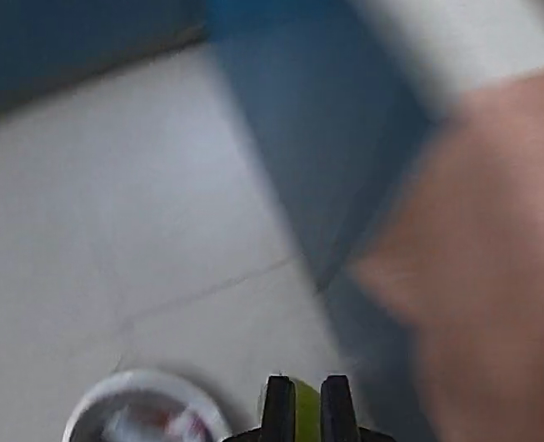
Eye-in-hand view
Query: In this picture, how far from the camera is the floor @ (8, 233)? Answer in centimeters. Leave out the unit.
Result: 104.7
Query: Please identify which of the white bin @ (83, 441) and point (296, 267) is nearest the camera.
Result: white bin @ (83, 441)
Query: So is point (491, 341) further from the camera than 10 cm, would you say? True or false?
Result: true
